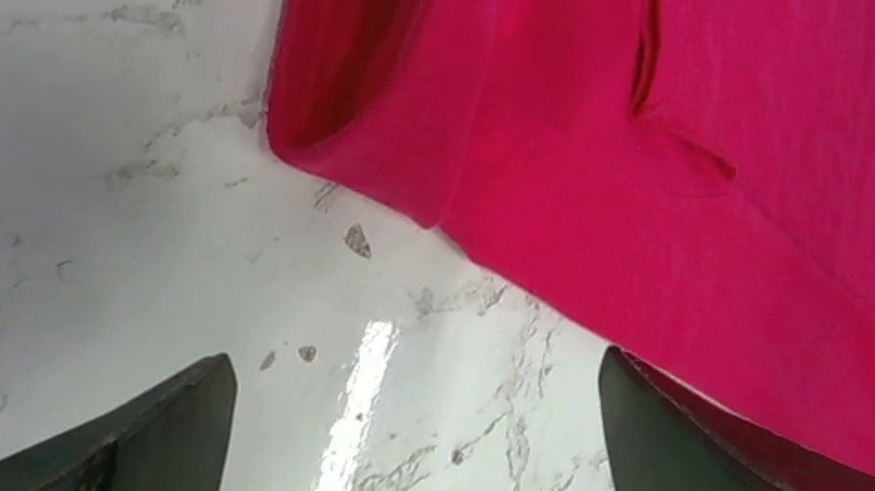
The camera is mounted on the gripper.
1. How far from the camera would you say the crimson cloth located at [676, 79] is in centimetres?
26.4
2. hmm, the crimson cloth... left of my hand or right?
right
